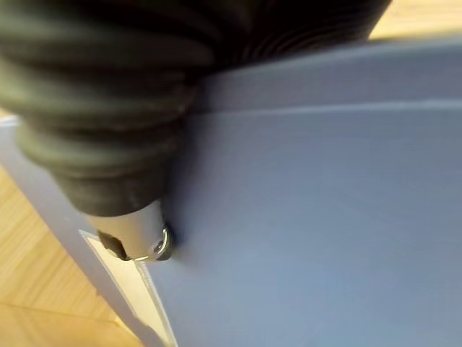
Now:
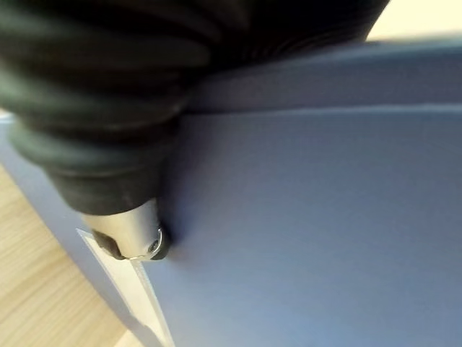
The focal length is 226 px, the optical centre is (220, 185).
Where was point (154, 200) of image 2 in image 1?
on the gripper
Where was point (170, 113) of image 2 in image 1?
on the gripper
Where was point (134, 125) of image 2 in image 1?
on the gripper
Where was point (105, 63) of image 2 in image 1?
on the gripper
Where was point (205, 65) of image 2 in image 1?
on the gripper
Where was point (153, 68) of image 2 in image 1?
on the gripper
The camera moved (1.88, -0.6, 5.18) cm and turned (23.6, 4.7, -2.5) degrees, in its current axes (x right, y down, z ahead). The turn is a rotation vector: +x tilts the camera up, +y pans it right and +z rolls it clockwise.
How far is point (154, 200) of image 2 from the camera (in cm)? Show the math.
Same point in image 1: it moves with the camera, so can't triangulate
Estimated depth ≈ 10.1 cm
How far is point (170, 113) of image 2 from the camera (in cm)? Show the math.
Same point in image 1: it moves with the camera, so can't triangulate
Estimated depth ≈ 7.1 cm
